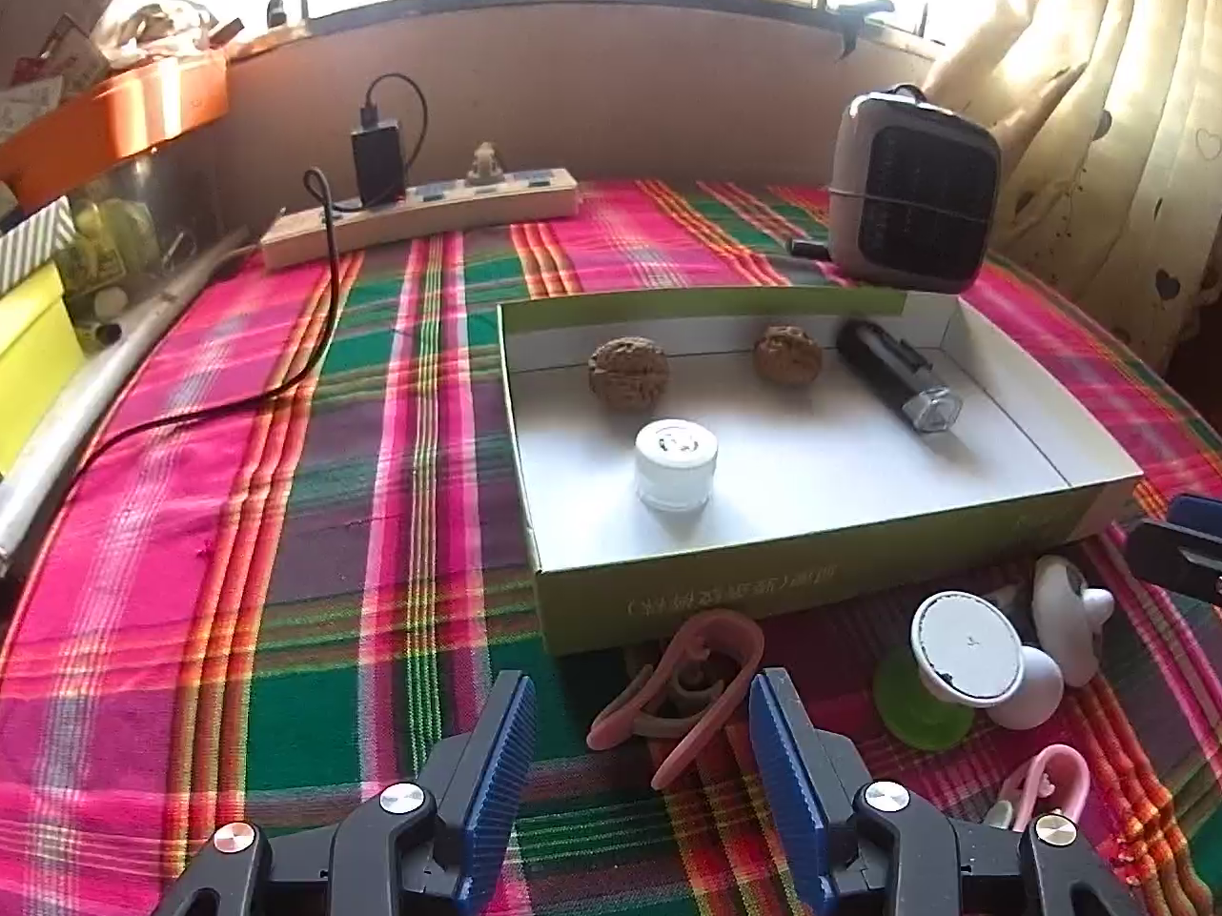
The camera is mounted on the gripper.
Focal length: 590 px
Would the walnut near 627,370 overhang the gripper more than the box near 828,503 does?
Options: yes | no
no
Suppose the box near 828,503 and the white bottle cap near 675,452 traded containers that were each made to measure. Which would end up with spare room, the white bottle cap near 675,452 or the box near 828,503?
Options: the box | the white bottle cap
the white bottle cap
